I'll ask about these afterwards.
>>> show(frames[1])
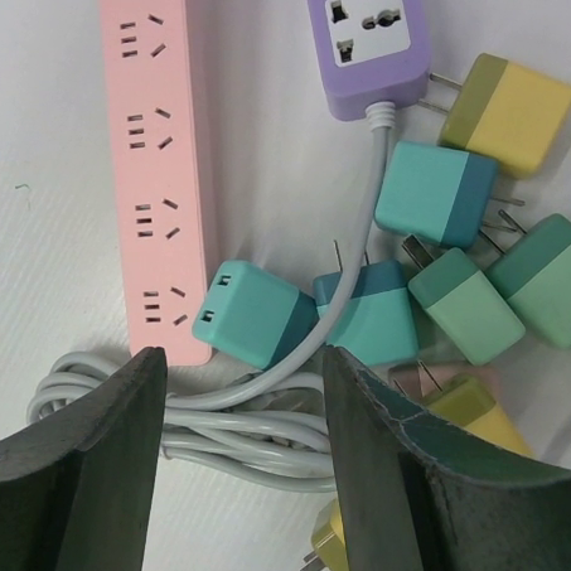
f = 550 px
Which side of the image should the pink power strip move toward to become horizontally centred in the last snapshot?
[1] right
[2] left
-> 1
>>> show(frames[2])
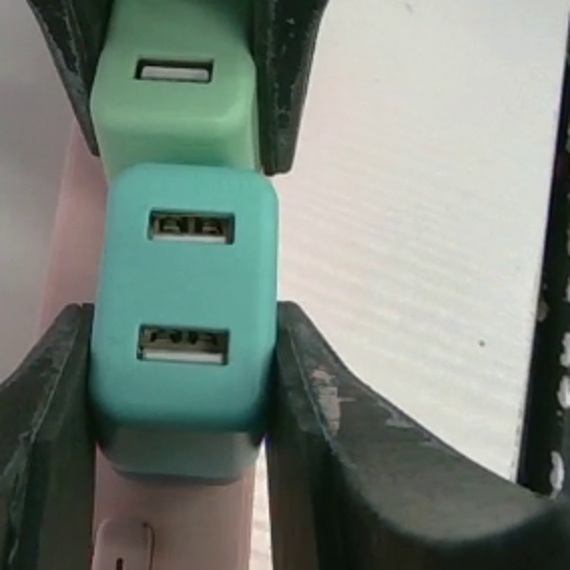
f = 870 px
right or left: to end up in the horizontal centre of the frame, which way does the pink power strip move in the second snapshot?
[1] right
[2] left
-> 1
